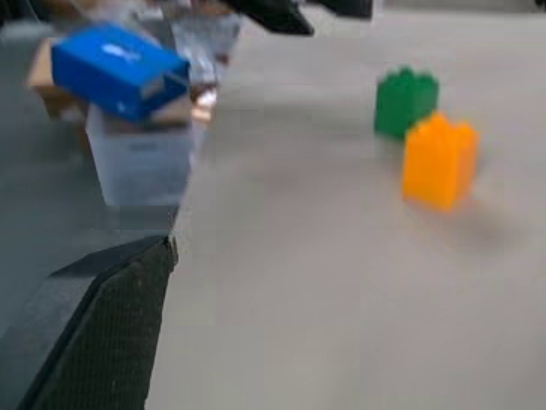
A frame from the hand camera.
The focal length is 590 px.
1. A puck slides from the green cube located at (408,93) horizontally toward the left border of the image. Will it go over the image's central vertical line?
yes
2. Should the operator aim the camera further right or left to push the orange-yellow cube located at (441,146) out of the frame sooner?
left
